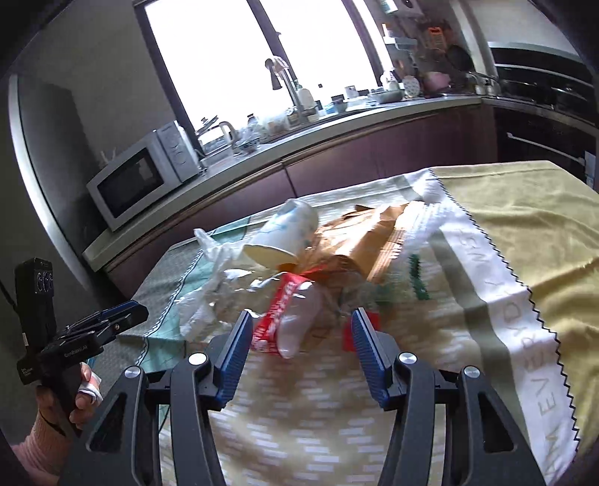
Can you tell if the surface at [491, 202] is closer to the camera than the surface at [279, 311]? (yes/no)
No.
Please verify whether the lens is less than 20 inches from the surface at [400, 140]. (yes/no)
No.
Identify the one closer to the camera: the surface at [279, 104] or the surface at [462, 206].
The surface at [462, 206] is closer to the camera.
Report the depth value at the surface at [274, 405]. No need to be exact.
About 6 inches from the camera.
